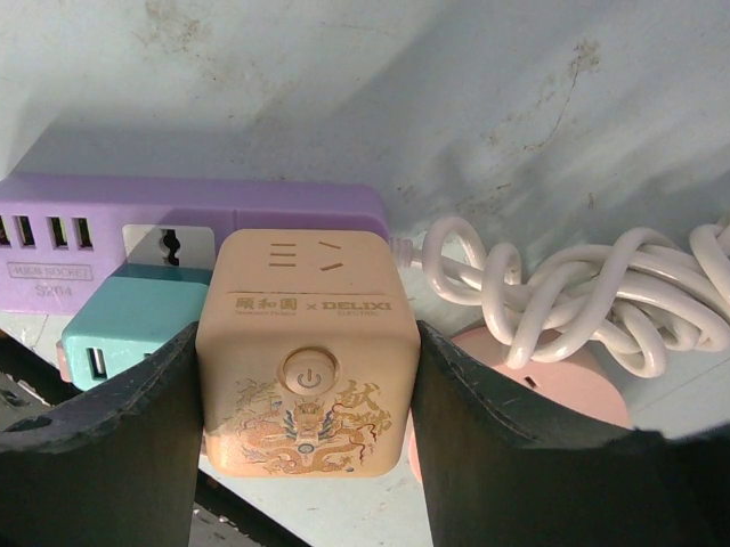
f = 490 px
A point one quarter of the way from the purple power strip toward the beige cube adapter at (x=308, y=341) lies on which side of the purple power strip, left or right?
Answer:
right
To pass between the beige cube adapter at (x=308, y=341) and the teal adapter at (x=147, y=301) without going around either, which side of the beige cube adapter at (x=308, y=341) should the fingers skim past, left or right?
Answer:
left
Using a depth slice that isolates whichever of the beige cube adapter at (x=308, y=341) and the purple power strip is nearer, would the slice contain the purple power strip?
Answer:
no
